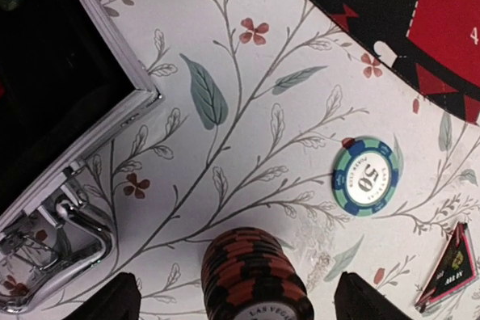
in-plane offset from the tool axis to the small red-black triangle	Right by 15.4 cm / down by 5.1 cm
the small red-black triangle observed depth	14.0 cm
